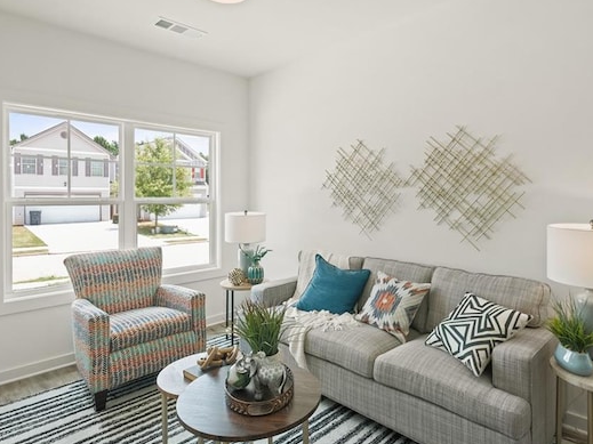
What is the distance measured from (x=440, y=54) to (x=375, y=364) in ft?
7.12

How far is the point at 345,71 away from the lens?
3543 millimetres

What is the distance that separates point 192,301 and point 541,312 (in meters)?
2.31

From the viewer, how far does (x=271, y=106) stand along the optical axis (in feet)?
14.1

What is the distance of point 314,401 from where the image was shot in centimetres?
170

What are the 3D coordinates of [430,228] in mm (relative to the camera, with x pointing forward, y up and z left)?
(2969, -51, -985)

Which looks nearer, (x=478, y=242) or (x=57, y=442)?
(x=57, y=442)

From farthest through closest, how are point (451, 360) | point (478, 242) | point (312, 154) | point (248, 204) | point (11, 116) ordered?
1. point (248, 204)
2. point (312, 154)
3. point (11, 116)
4. point (478, 242)
5. point (451, 360)

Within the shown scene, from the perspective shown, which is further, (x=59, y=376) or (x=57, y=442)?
(x=59, y=376)

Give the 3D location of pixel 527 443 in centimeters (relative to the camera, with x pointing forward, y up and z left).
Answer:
(177, -99, -103)

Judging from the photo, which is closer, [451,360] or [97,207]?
[451,360]

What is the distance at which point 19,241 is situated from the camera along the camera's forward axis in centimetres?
327

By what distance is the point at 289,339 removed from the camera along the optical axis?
2709 mm

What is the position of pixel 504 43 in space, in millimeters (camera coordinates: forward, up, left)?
(2559, 1130, -1320)

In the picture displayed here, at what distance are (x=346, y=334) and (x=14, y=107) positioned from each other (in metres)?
2.94

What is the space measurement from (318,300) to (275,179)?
1.69 metres

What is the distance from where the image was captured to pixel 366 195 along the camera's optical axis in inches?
134

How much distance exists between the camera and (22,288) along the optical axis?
3.28 meters

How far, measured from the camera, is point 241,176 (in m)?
4.57

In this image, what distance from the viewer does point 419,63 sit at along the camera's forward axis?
119 inches

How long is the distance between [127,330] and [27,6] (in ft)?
7.76

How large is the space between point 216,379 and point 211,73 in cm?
329

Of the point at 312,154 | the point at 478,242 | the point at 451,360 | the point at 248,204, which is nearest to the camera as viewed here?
the point at 451,360
